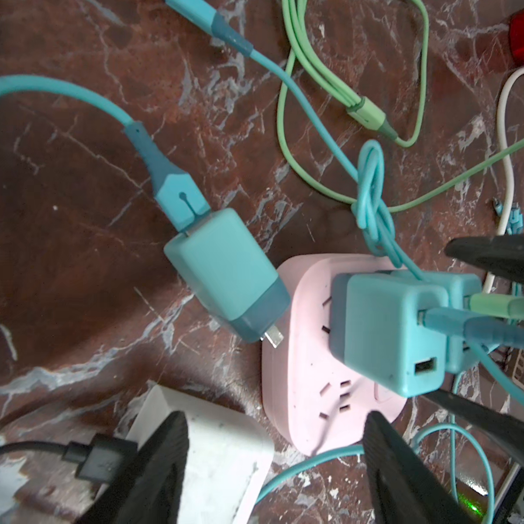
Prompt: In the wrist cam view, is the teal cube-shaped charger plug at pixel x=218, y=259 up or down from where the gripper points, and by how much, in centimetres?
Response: up by 4.0

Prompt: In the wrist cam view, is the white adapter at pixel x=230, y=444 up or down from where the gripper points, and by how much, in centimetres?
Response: down by 3.3

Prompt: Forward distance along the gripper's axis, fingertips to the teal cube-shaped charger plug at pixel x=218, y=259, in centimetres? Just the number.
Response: 3.5

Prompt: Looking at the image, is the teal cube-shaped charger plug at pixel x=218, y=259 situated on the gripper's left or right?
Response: left

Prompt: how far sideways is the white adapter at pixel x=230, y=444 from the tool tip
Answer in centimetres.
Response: left by 1.8

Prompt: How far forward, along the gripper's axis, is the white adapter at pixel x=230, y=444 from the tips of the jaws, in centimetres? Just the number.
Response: 1.7

